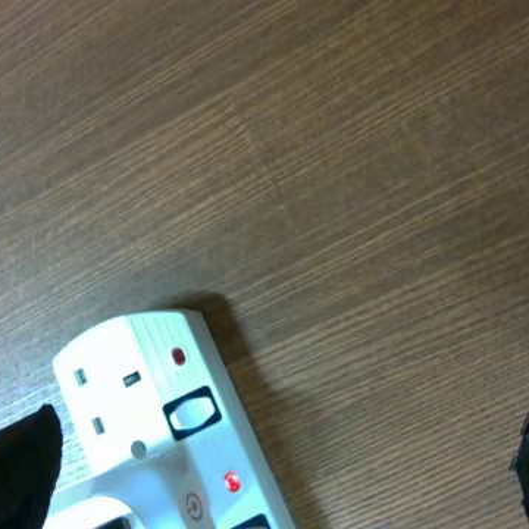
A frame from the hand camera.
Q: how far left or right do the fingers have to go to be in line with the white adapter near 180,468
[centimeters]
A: 4.0 cm left
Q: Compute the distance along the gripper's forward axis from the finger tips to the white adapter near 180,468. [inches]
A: 2.1 in
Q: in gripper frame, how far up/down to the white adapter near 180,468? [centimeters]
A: 6.7 cm down
